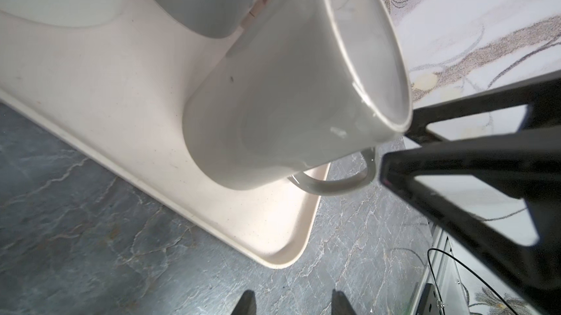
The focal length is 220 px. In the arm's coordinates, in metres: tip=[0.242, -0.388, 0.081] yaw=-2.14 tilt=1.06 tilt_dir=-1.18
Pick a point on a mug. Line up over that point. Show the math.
Mug: pixel (302, 98)
Going straight down, the gripper lands at: (218, 285)
Error right in the image ≈ -0.028 m, after correcting for the viewing angle (in raw pixels, the point is right of the landing spot)
Error up in the image ≈ 0.065 m
Image right, in the arm's axes = (cos(yaw), sin(yaw)) = (cos(-2.14), sin(-2.14)) = (-0.539, -0.842)
Image up, in the arm's axes = (-sin(yaw), cos(yaw)) = (0.842, -0.539)
Move = error right * image right + error up * image up = -0.028 * (-0.539, -0.842) + 0.065 * (0.842, -0.539) = (0.070, -0.011) m
Target = tip + move = (0.242, -0.388) + (0.070, -0.011) = (0.312, -0.399) m
Length of the move = sqrt(0.070^2 + (-0.011)^2) = 0.071 m
Already lined up (within 0.02 m)? 0.071 >= 0.02, so no
